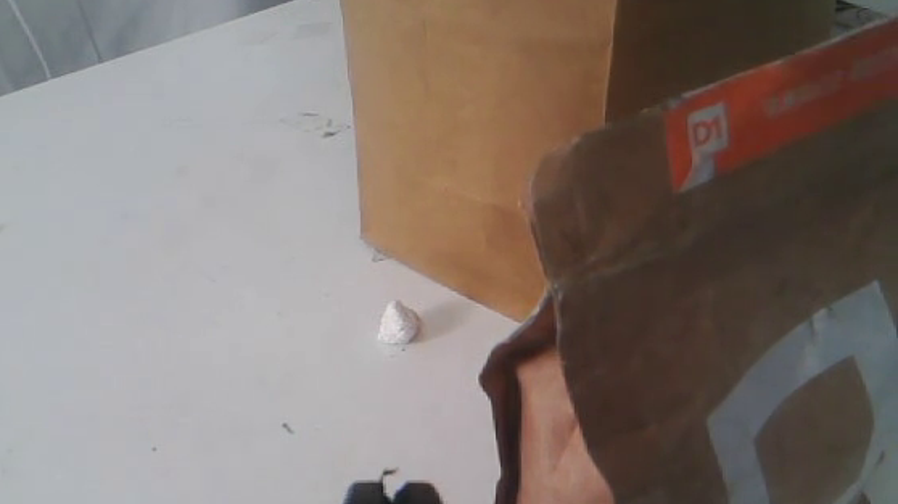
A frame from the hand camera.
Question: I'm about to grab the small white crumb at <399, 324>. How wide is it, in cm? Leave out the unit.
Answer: 1.8

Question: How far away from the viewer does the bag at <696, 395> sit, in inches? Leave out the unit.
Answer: 6.3

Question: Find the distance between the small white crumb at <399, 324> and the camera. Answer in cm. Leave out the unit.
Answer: 35.0

